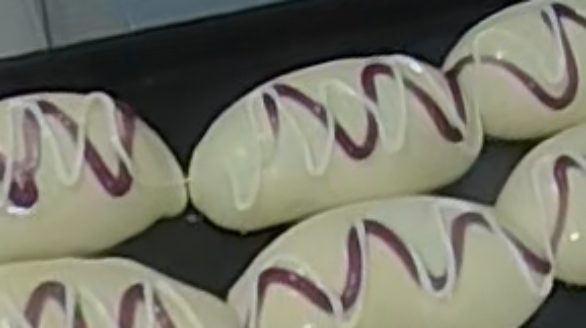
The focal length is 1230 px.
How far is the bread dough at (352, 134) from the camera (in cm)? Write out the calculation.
Edge pixels: (187, 170), (473, 104)
Actual span ~ 14.1 cm
Span in pixels = sqrt((473 - 187)**2 + (170 - 104)**2) = 294 px
Depth = focal length * actual span / span in pixels = 1230 * 14.1 / 294 = 59.0 cm
